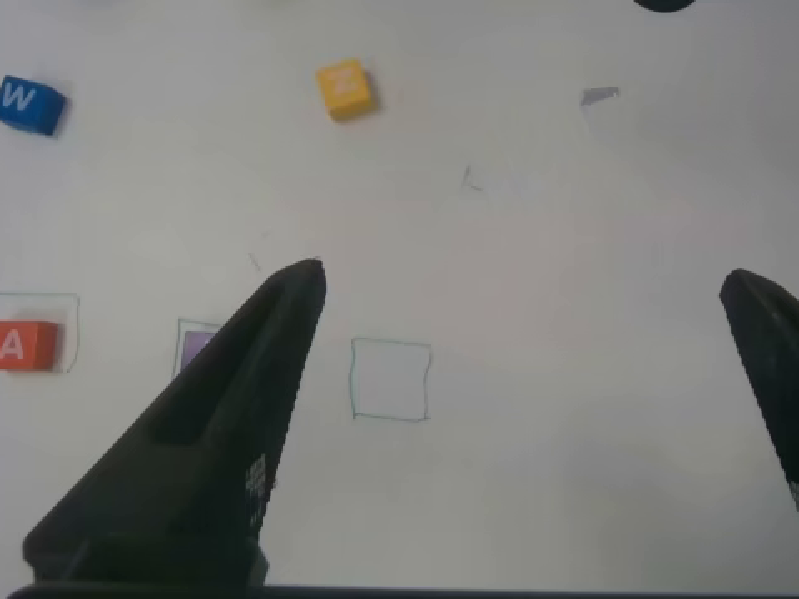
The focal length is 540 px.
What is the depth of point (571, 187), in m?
0.355
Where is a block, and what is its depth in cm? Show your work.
Pixel: (27, 107)
Opposite edges: (20, 128), (36, 82)
Span in pixels = √((36 - 20)² + (128 - 82)²) = 49 px
Actual span ≈ 3.1 cm
Distance from the camera = focal length · actual span / span in pixels = 540 · 3.1 / 49 = 34.2 cm
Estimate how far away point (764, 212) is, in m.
0.356
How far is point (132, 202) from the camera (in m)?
0.347
